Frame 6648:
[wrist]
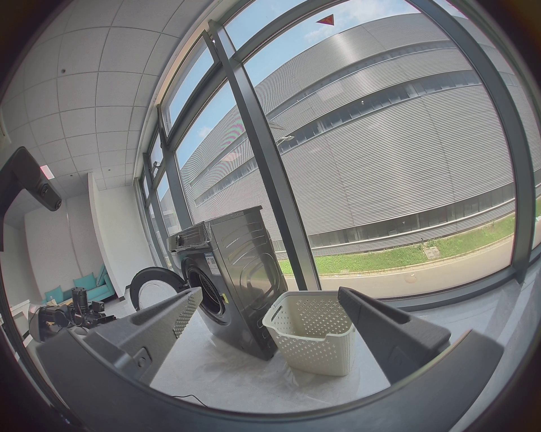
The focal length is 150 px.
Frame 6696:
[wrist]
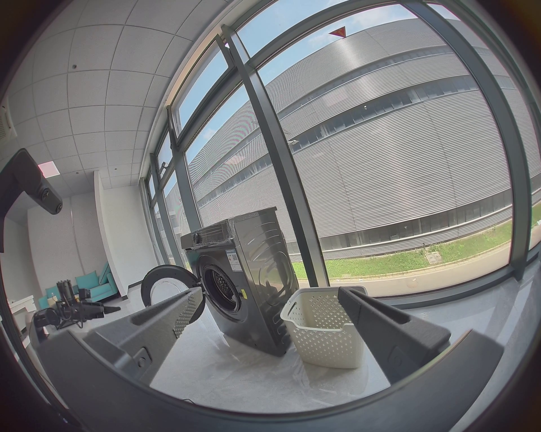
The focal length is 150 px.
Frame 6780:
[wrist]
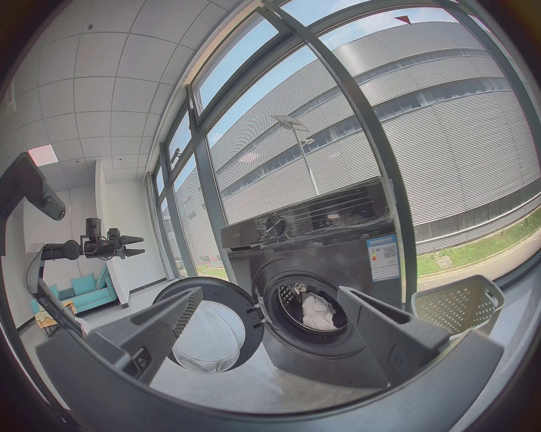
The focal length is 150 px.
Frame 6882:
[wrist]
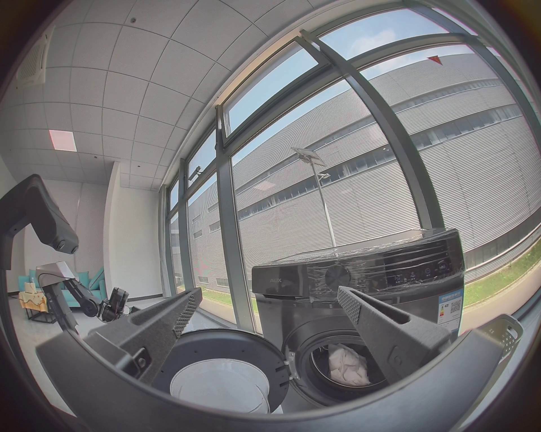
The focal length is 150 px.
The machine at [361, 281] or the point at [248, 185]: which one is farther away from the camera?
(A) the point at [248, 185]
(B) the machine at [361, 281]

(A) the point at [248, 185]

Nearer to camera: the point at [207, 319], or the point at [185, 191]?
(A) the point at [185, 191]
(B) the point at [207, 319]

(B) the point at [207, 319]

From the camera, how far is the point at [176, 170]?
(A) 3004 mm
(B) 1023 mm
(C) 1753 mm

(A) 3004 mm

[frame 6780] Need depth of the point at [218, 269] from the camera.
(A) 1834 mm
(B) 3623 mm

(A) 1834 mm

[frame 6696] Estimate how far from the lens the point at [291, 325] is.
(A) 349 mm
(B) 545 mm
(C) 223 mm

(B) 545 mm

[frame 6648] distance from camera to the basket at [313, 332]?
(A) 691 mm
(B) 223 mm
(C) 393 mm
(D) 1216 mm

(A) 691 mm

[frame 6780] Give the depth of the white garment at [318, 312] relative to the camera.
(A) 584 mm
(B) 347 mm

(A) 584 mm

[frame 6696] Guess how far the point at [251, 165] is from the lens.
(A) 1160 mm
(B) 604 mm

(A) 1160 mm

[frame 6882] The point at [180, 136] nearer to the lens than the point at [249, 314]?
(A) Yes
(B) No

(B) No

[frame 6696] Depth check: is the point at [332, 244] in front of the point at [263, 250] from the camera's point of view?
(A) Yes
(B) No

(B) No

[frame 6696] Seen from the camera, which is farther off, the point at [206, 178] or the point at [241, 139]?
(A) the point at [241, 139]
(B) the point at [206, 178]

(B) the point at [206, 178]

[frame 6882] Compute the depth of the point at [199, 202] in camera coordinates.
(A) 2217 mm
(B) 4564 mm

(A) 2217 mm

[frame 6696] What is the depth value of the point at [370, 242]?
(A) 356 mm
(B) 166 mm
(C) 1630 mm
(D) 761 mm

(D) 761 mm

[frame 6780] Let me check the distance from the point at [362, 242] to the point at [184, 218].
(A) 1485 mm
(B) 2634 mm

(B) 2634 mm

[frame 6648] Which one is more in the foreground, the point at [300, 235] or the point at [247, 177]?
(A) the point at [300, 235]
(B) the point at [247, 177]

(A) the point at [300, 235]

